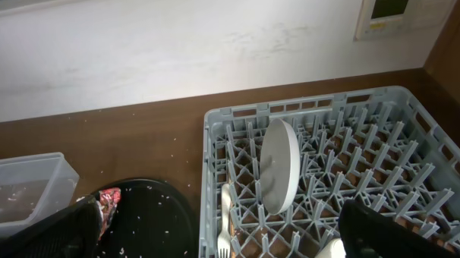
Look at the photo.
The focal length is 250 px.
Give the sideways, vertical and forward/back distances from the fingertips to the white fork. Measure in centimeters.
1.4cm to the right, then 34.4cm down, then 28.0cm forward
